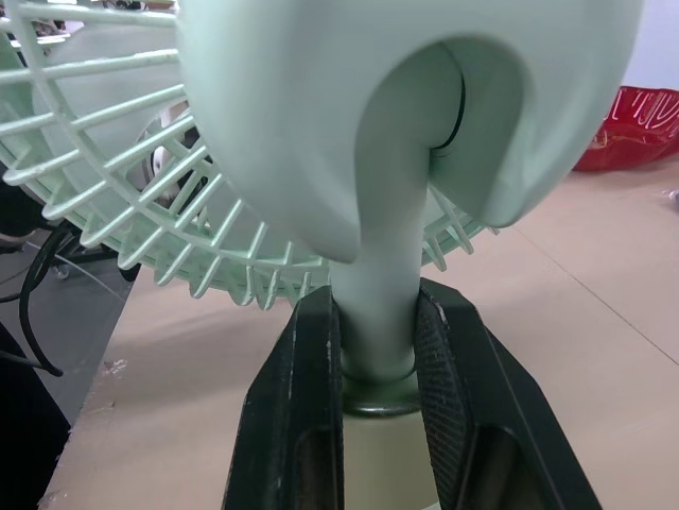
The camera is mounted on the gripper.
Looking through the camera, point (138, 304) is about 39.4cm away.
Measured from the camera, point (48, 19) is 6.6cm away.
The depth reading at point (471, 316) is 7.2cm.
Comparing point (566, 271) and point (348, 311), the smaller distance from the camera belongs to point (348, 311).
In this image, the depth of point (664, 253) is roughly 33.9cm.
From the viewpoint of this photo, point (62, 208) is 7.8cm away.
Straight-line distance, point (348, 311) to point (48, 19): 7.1cm.
